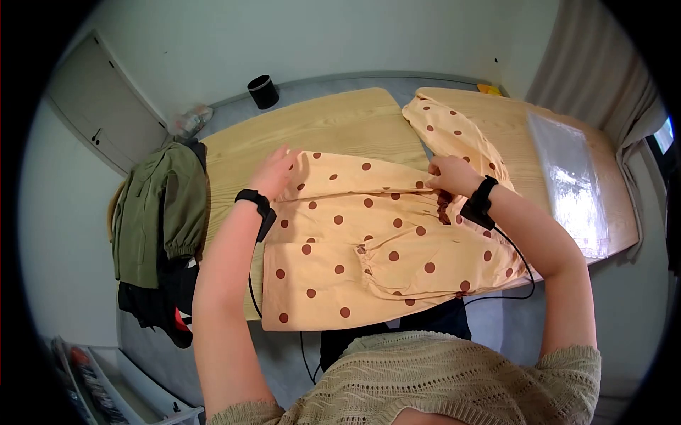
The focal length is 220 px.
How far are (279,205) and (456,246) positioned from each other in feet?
1.19

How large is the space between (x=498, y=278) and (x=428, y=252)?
15.1cm

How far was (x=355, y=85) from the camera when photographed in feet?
5.83

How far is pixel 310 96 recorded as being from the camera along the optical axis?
5.758 feet

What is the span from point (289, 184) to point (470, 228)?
0.39m

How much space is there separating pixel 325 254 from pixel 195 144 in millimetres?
629

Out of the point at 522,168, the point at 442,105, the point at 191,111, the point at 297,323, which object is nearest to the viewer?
the point at 297,323

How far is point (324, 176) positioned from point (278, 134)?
0.22 metres

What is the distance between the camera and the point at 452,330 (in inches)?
18.00

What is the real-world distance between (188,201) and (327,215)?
362mm

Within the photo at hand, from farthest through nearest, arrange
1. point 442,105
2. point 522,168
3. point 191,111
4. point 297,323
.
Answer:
point 191,111 > point 442,105 > point 522,168 > point 297,323

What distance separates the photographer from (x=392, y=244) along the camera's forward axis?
0.38 meters

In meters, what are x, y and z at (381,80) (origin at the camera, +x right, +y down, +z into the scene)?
(0.269, -1.268, 1.654)

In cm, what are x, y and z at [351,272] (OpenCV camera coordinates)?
(-0.1, 9.2, 38.4)

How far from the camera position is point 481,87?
4.983 ft

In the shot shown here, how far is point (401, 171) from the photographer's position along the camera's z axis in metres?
0.44

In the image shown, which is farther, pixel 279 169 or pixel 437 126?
pixel 437 126

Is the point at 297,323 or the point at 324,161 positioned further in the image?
the point at 324,161

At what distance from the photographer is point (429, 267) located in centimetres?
33.5

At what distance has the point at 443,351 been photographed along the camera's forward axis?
0.23 meters

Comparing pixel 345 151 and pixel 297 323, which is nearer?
pixel 297 323

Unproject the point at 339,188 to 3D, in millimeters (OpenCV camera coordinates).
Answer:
(-26, -65, 435)

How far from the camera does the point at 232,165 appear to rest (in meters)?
0.53
